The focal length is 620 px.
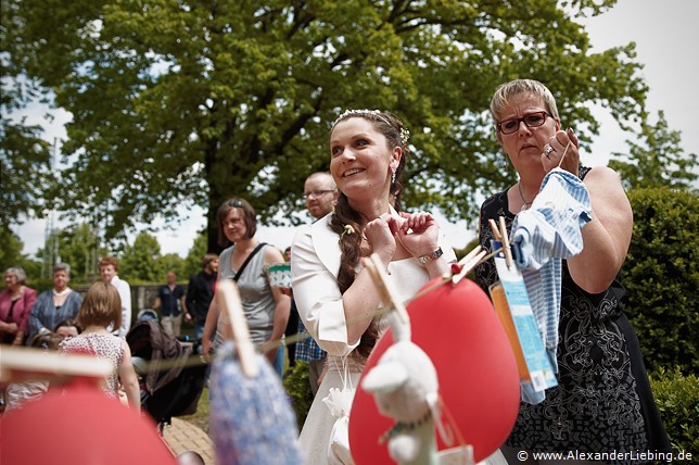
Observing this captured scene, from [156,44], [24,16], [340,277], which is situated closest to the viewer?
[340,277]

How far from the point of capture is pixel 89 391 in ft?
3.17

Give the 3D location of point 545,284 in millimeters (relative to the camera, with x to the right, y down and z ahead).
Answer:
(507, 134, 1601)

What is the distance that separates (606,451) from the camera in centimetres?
188

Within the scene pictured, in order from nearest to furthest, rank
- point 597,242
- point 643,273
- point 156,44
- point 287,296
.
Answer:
1. point 597,242
2. point 643,273
3. point 287,296
4. point 156,44

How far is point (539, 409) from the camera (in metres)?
2.01

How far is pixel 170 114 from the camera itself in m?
12.8

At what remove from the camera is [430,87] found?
1389cm

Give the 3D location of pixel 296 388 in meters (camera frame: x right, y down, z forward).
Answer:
(-0.44, 1.29, 5.11)

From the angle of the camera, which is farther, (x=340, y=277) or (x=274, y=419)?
(x=340, y=277)

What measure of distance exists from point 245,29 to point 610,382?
12.5 meters

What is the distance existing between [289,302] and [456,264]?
146 inches

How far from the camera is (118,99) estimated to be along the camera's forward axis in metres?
13.3

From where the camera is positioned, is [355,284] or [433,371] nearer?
[433,371]

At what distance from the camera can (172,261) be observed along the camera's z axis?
71312 mm

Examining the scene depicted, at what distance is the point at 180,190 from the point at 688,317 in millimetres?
13286

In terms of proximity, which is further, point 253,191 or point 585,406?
point 253,191

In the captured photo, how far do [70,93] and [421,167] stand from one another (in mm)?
8153

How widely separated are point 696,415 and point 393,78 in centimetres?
1066

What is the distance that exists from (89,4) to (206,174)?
444 centimetres

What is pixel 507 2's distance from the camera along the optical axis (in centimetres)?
1468

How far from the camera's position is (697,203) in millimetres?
4141

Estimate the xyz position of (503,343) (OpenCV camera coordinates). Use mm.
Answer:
(309, 224, 1242)
